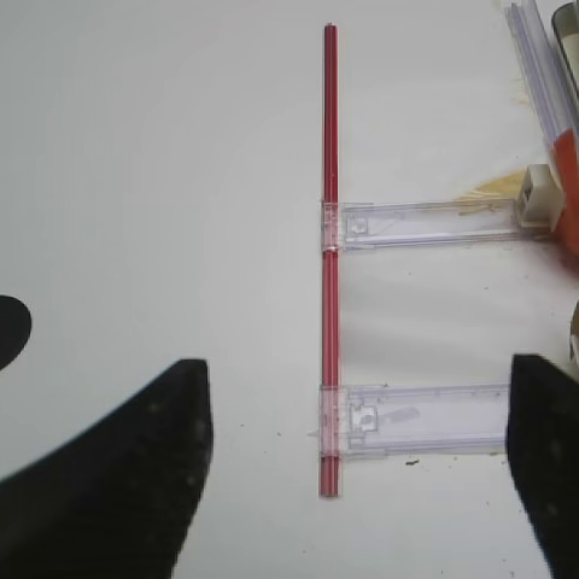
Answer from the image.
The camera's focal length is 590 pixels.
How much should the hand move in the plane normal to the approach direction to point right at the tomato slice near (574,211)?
Right: 131 mm, down: 30 mm.
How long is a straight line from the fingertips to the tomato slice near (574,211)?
Around 270 mm.
